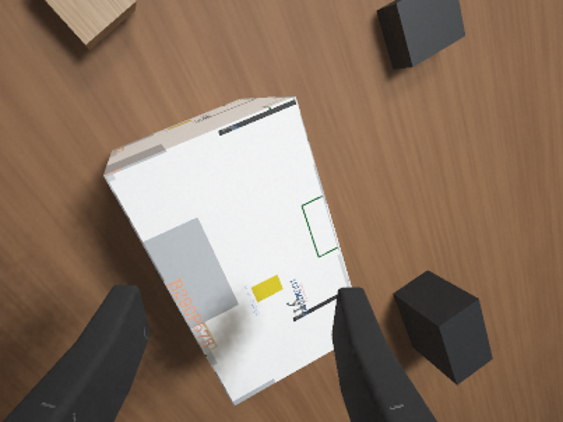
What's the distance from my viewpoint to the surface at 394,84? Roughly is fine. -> 278 millimetres
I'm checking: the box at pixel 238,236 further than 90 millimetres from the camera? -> yes
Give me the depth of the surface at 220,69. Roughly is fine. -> 233 millimetres
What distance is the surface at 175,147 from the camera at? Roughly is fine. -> 150 millimetres
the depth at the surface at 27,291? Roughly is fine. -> 223 millimetres
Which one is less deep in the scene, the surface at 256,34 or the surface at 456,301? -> the surface at 256,34
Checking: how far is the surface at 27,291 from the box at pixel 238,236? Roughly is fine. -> 150 millimetres
